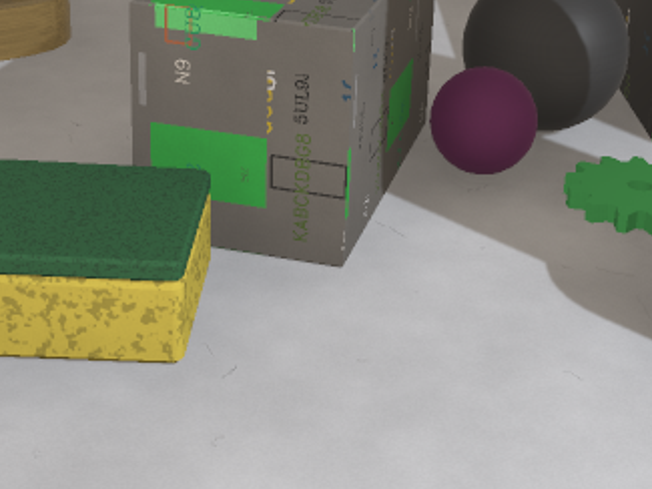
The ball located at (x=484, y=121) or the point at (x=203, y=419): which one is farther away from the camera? the ball located at (x=484, y=121)
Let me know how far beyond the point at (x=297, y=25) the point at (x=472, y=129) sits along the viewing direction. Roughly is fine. roughly 77 mm
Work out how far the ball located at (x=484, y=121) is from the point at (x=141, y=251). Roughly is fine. roughly 154 mm
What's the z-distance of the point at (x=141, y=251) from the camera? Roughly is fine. roughly 342 mm
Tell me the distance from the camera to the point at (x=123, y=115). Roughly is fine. roughly 511 mm
